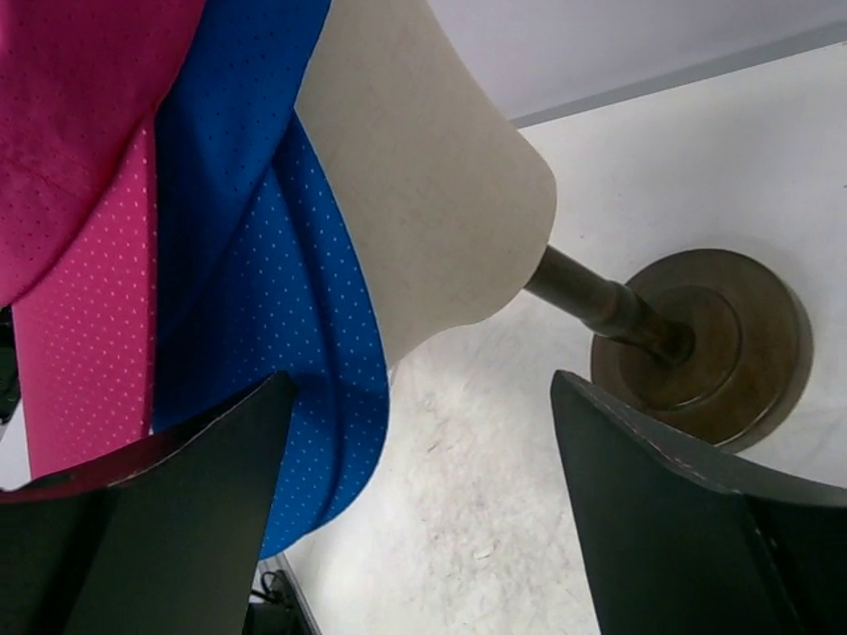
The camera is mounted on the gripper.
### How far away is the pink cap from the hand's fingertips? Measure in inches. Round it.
Around 4 in, I'd say.

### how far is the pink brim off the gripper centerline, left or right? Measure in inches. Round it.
Around 3 in to the left.

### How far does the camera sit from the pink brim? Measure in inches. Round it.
5 in, roughly.

